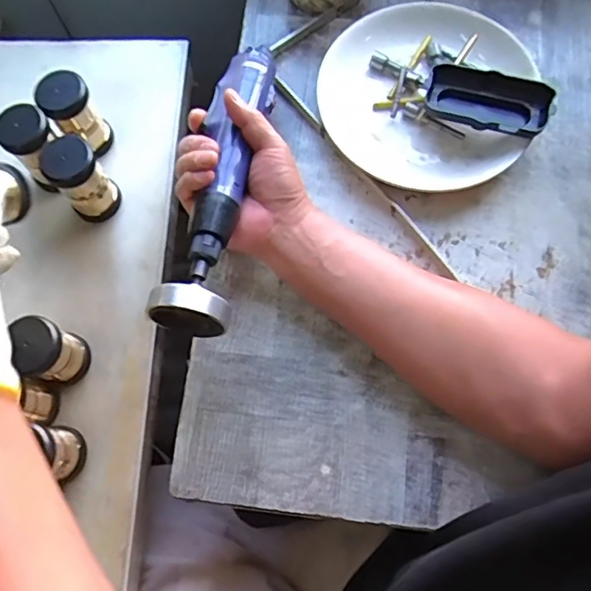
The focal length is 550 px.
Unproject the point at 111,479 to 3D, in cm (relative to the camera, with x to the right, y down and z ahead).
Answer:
(-15.8, 15.6, 46.2)

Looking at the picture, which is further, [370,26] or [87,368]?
[370,26]

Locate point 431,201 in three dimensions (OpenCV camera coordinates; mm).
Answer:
(125, -87, 505)

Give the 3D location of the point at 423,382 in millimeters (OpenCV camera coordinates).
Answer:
(98, 67, 430)

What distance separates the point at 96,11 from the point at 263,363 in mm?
550

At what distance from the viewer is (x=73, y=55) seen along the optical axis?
57.5 cm

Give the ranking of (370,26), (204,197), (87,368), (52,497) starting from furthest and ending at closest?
(370,26), (87,368), (204,197), (52,497)

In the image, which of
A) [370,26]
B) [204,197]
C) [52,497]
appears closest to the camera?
[52,497]

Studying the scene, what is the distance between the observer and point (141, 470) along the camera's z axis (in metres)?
0.463

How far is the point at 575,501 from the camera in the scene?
285mm

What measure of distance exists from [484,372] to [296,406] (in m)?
0.154

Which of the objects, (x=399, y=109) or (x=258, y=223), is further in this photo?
(x=399, y=109)

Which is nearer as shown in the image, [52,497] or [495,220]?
[52,497]

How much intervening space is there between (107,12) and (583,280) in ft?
2.163

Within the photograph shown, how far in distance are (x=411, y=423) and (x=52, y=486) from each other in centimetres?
27.7

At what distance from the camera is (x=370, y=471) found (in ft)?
1.479

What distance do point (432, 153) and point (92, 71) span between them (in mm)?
368

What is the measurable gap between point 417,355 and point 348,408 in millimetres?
80

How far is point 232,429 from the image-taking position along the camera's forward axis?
460mm

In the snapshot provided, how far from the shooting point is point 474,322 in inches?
16.39

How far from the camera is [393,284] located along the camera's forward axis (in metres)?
0.432

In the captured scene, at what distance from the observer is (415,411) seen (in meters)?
0.463

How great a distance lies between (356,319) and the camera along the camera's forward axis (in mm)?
441
